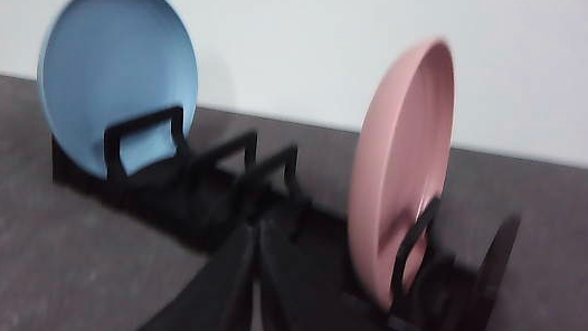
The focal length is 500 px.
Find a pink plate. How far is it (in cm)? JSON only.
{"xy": [405, 138], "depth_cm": 42.2}
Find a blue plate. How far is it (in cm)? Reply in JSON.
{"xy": [116, 62], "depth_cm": 51.6}
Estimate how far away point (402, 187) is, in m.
0.439
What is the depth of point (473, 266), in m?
0.460
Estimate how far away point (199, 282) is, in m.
0.091
